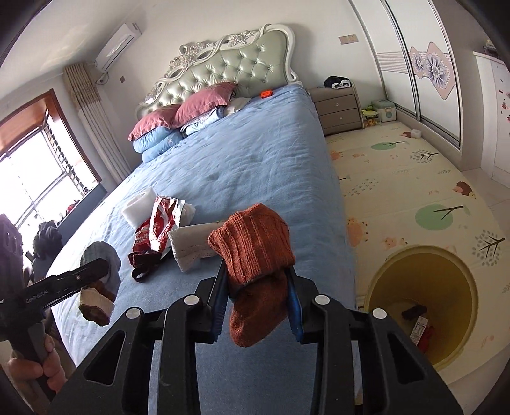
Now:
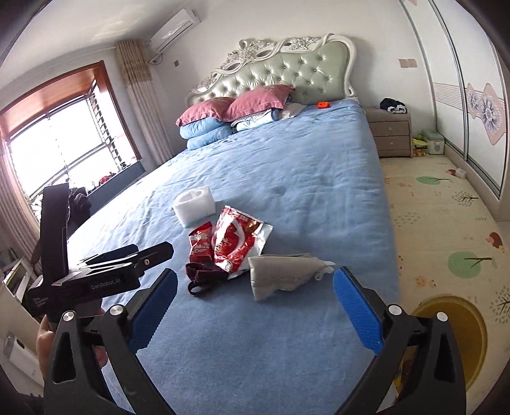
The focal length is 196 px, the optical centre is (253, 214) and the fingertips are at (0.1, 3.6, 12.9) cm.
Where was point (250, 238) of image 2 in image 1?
[171, 217]
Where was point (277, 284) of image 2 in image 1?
[197, 253]
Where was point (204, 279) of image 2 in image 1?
[141, 263]
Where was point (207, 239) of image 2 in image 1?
[147, 231]
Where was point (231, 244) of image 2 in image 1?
[159, 227]
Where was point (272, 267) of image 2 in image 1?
[188, 237]
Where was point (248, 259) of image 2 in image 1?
[168, 234]
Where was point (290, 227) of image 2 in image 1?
[217, 205]
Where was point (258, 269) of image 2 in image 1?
[176, 240]
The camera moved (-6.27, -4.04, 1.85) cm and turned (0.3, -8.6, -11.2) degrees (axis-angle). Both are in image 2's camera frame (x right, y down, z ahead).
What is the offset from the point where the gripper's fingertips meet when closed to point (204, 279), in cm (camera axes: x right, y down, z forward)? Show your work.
In image 1: (141, 263)
Lens distortion: large, but it has little effect on this depth
Without the rotation = (141, 263) rotated by (-0.3, 8.6, 11.2) degrees = (170, 242)
Parallax in y = 242 − 279 = -37 px
Pixels from centre = 242 − 214 = 28 px
Depth = (focal length × move down − pixels from centre × move ahead) / parallax = (196 × (-4.04) − 28 × 1.85) / (-37) = (-791.84 − 51.8) / (-37) = -843.64 / (-37) = 22.8 cm
Right of the camera ≈ -6.1 cm
Down from the camera ≈ 8.0 cm
From the fingertips = (right, down, depth) − fingertips = (-6.1, 8.0, 22.8) − (0.1, 3.6, 12.9) = (-6.2, 4.4, 9.9) cm
Between the fingers? no
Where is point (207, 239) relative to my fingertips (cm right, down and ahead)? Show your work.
In image 1: (147, 231)
Lens distortion: too large to triangulate
Estimated depth ≈ 30.0 cm
Right of the camera ≈ -7.2 cm
Down from the camera ≈ 3.9 cm
From the fingertips = (right, down, depth) − fingertips = (-7.2, 3.9, 30.0) − (0.1, 3.6, 12.9) = (-7.3, 0.3, 17.1) cm
Between the fingers? no
